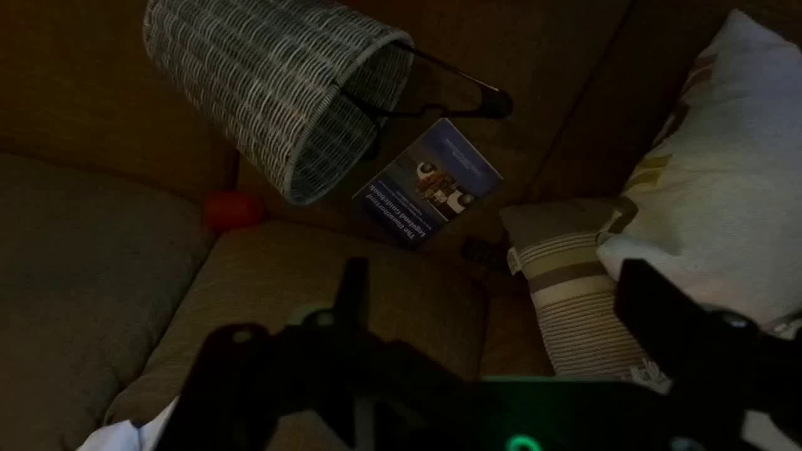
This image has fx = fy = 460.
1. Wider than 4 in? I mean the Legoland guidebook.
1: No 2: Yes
2
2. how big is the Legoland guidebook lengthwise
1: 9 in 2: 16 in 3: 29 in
1
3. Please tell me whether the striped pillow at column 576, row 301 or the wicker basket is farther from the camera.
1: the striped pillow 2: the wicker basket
1
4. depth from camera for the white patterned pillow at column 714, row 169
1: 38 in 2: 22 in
2
